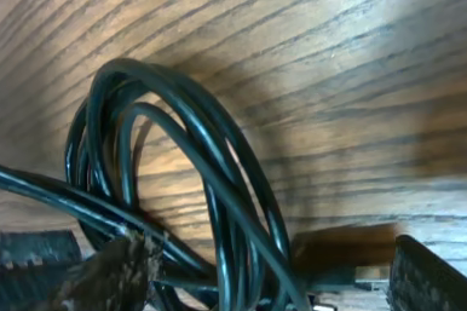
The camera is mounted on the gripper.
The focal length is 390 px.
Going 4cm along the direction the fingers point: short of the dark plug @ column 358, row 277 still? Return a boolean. False
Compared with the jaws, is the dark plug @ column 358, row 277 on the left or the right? right
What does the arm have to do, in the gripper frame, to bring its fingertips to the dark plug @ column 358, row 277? Right: 2.8cm, then down: 3.5cm, then forward: 2.5cm
